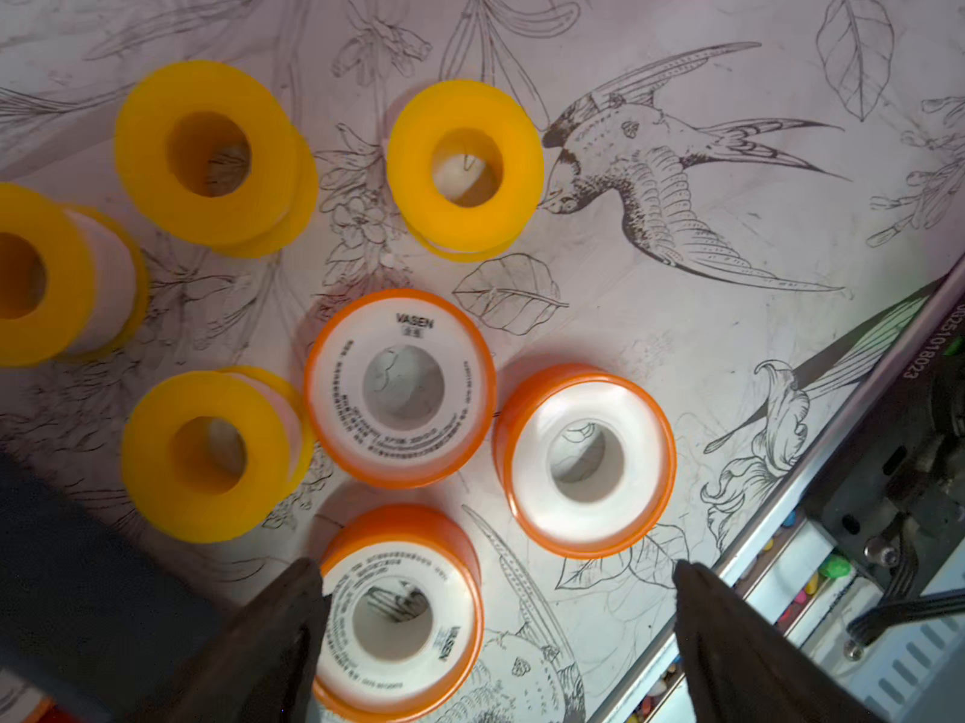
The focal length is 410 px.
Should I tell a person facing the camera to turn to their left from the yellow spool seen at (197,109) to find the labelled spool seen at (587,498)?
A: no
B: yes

B: yes

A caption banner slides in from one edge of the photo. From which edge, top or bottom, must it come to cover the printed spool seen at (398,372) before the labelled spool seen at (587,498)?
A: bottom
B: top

B: top

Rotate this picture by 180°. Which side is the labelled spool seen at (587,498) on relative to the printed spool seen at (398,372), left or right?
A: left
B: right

A: left

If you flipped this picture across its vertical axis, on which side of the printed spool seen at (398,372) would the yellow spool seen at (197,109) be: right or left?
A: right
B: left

A: right

